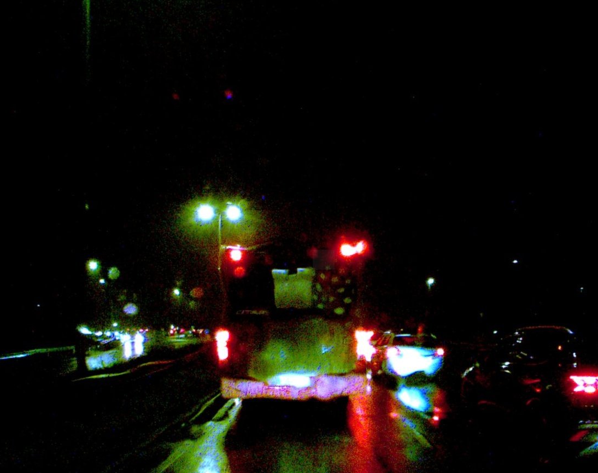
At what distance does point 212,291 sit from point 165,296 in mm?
59617

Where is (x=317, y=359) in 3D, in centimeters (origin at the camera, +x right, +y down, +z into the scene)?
(31, 200, 865)

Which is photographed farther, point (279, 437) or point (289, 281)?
point (289, 281)

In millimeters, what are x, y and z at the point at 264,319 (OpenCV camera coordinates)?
(-569, 1340, 8770)

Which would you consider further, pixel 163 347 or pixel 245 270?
pixel 163 347

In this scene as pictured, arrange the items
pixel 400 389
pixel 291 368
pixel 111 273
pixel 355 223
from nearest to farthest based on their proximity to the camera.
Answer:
pixel 291 368 < pixel 400 389 < pixel 355 223 < pixel 111 273

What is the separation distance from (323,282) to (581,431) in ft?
15.7

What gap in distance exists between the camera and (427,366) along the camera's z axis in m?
14.9

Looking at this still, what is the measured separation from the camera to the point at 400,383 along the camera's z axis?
48.8ft

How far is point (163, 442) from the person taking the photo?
708 cm

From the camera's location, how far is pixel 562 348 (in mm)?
5535

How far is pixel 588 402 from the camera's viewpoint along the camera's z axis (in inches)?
194

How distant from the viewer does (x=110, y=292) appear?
64.6m

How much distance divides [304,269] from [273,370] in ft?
5.70

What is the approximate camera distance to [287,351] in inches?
342

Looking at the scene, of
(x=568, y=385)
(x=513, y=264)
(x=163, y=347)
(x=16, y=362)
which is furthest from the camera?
(x=513, y=264)

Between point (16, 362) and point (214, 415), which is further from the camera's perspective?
point (16, 362)

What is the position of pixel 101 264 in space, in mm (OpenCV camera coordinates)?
(-25737, 3573, 69639)

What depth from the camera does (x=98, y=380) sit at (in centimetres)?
945

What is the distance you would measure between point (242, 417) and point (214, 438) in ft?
5.87

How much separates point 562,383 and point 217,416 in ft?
19.9

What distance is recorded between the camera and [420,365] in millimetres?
14926

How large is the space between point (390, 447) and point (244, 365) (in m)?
3.03
